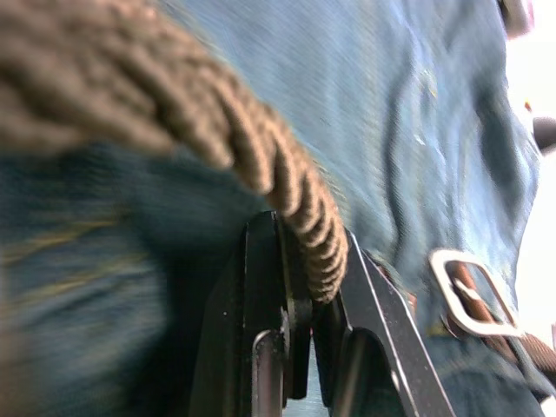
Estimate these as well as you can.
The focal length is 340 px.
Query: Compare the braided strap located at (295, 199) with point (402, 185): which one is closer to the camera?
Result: braided strap located at (295, 199)
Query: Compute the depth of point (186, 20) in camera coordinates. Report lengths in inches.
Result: 3.2
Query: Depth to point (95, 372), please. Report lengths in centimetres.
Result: 6.7
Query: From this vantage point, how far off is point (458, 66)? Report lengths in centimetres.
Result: 22.9
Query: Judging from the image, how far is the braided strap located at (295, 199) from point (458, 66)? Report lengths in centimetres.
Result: 23.1
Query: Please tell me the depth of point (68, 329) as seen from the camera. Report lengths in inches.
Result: 2.6
